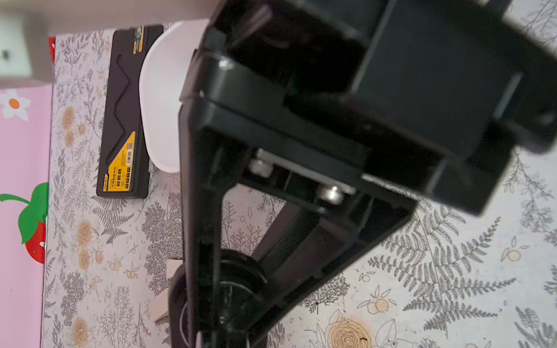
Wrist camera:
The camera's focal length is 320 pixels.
**Question:** What distance is the point at 187,137 from the camera at in m? Reply in plain English.
**Answer:** About 0.071 metres from the camera.

**Question:** Please tell me the depth of the point at 439,331 as seen from the camera. (Unit: m) Reply in plain English.
**Answer:** About 0.272 metres.

**Question:** From this vantage point, how far off is the point at 76,212 in m? Reply in plain English.
**Answer:** Somewhere near 0.494 metres.

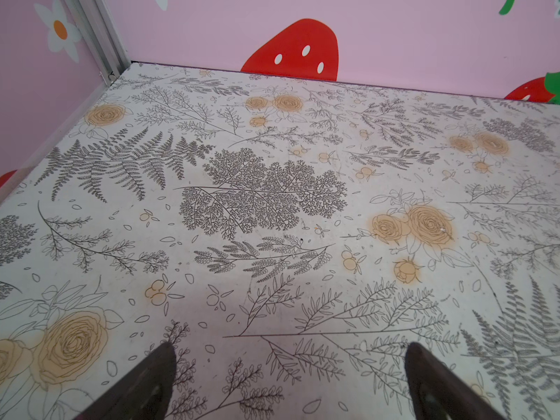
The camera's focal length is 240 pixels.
**Question:** What distance is the point at 490,241 from the camera at in m? Reply in plain English.
**Answer:** About 0.198 metres from the camera.

**Question:** Please tell me the depth of the point at 518,231 as seen from the camera. (Unit: m) Reply in plain English.
**Answer:** About 0.205 metres.

**Question:** From this vantage point, how far off is the point at 455,104 in m? Reply in plain English.
**Answer:** Somewhere near 0.333 metres.

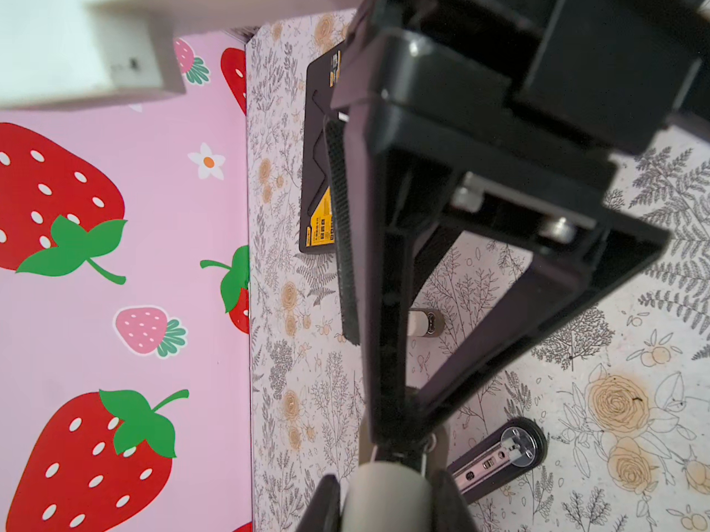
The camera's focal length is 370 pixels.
**Question:** What distance is the point at 709,98 from the camera at in m? Reply in plain English.
**Answer:** About 0.057 metres from the camera.

**Question:** Please tell me the depth of the point at 266,472 as seen from the camera. (Unit: m) Reply in plain English.
**Answer:** About 0.573 metres.

**Question:** From this vantage point, how far off is the point at 104,360 in m? Reply in plain English.
**Answer:** Somewhere near 0.543 metres.

